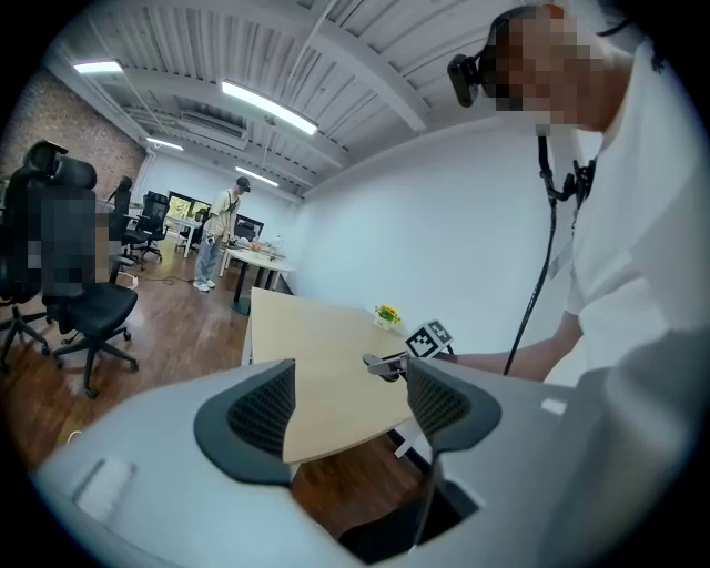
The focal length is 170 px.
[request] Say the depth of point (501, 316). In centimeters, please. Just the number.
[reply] 74.1
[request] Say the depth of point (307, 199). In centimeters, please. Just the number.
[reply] 479.4
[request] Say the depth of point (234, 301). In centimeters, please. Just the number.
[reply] 218.4
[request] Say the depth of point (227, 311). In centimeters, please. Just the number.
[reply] 187.8
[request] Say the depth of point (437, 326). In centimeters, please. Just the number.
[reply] 33.1
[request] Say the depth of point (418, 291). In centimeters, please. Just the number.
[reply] 122.7
